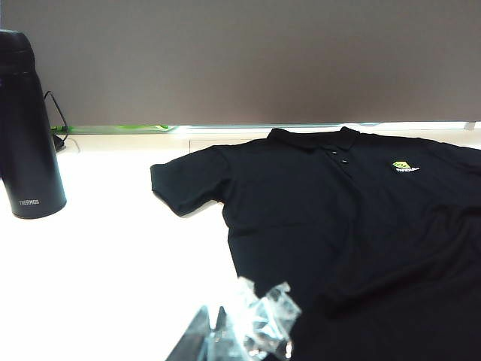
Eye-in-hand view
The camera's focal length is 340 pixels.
gap fingertips the black bottle at (25, 128): 408 millimetres
